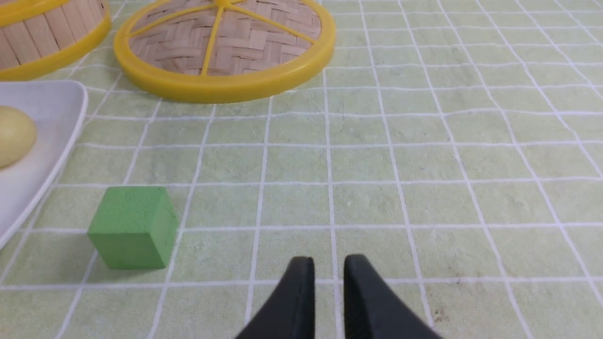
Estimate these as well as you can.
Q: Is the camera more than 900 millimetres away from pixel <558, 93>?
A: no
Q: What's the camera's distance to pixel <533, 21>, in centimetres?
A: 46
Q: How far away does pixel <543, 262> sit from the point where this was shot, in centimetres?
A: 24
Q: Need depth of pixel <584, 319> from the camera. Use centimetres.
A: 21
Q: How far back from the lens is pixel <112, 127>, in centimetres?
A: 34
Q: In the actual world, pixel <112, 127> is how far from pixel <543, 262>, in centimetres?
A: 31
